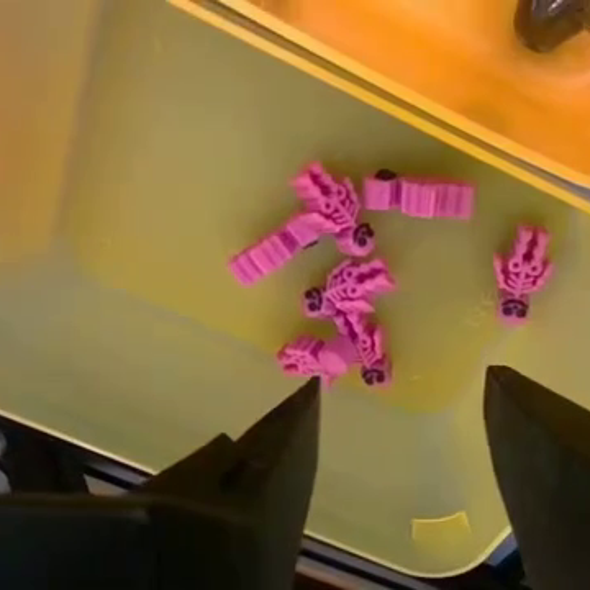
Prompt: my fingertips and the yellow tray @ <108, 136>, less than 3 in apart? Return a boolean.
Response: false

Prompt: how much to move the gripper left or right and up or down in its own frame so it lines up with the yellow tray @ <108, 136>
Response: left: 3.5 in; up: 1.8 in

